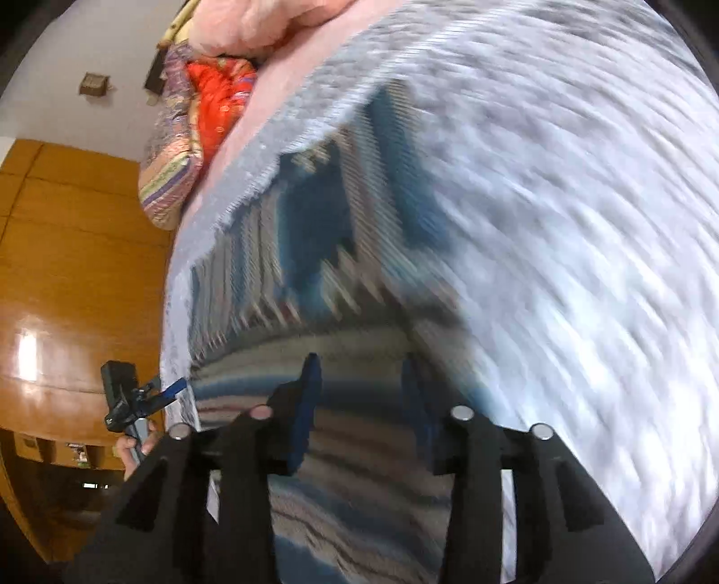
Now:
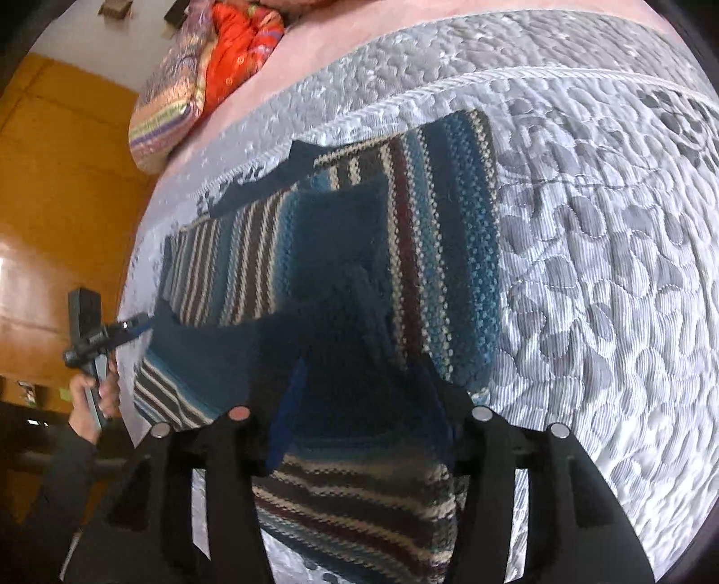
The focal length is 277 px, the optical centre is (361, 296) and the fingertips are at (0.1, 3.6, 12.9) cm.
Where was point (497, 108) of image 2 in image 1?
[420, 74]
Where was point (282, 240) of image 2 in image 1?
[284, 235]
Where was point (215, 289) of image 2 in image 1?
[236, 305]
